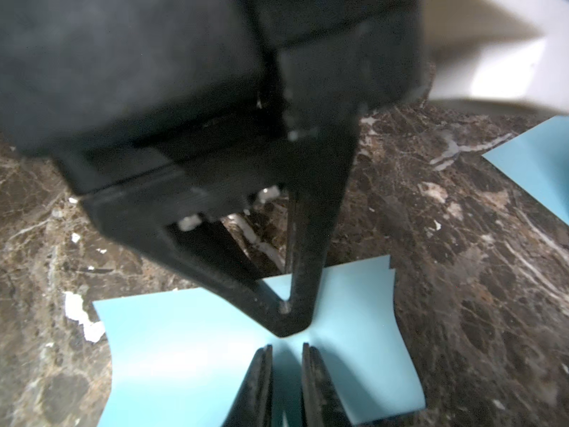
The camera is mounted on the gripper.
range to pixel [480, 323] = 10.7 centimeters
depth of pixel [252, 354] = 10.0 centimeters
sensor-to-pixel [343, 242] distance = 12.7 centimeters
